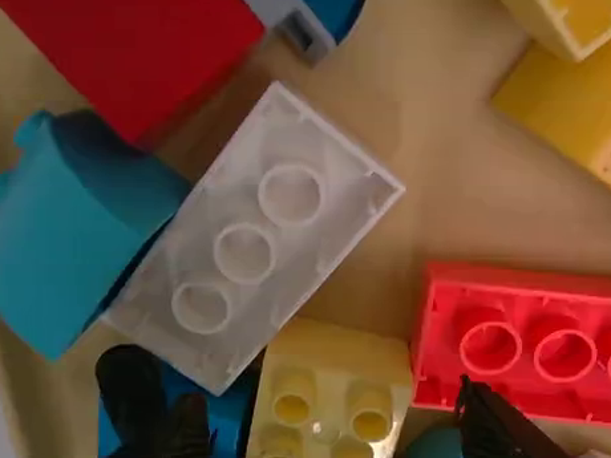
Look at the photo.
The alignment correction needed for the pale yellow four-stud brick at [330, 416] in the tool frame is 0.1 cm to the left and 1.5 cm down.
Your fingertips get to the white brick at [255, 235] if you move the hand 1.6 cm to the left, 2.4 cm up and 2.5 cm forward.
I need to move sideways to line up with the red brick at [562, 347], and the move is 5.1 cm to the right.
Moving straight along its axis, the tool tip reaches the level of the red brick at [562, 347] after 2.2 cm.
